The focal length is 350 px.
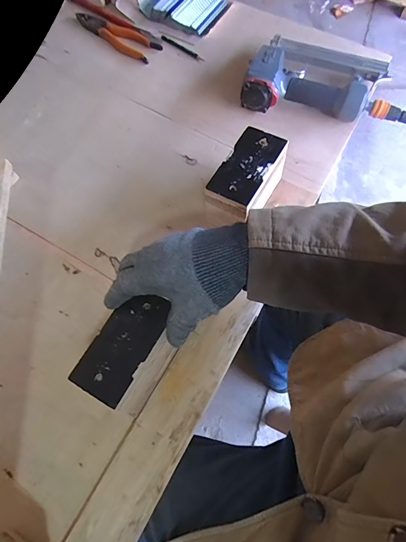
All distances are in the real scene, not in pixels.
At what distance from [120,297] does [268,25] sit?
61.0 centimetres

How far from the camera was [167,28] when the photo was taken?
666mm

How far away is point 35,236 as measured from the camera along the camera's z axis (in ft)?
1.675

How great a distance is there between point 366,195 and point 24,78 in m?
1.072

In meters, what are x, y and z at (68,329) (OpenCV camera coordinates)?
(-0.173, 0.075, 0.452)

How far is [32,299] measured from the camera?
47.1 cm

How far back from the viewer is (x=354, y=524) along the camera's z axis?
0.198m

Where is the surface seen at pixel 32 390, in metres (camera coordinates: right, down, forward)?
(-0.203, 0.142, 0.421)

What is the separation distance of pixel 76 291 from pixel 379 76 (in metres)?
0.597

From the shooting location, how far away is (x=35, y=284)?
18.90 inches

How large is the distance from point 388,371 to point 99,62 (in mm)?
680

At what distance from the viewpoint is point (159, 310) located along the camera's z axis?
14.56 inches

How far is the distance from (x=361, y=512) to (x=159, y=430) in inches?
9.30

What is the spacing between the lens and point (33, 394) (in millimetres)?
418

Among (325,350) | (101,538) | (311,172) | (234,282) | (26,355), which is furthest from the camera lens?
(311,172)

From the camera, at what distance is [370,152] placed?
4.251 ft

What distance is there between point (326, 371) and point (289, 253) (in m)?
0.259

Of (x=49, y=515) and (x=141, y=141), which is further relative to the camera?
(x=141, y=141)

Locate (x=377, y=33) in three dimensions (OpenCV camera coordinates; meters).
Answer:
(0.736, -1.000, 1.482)

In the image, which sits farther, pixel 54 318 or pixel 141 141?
pixel 141 141

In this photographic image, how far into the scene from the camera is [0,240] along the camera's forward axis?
0.340 metres

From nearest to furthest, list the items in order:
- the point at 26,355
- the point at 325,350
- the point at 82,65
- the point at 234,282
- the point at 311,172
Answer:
the point at 234,282, the point at 26,355, the point at 325,350, the point at 311,172, the point at 82,65

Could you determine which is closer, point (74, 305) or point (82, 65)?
point (74, 305)
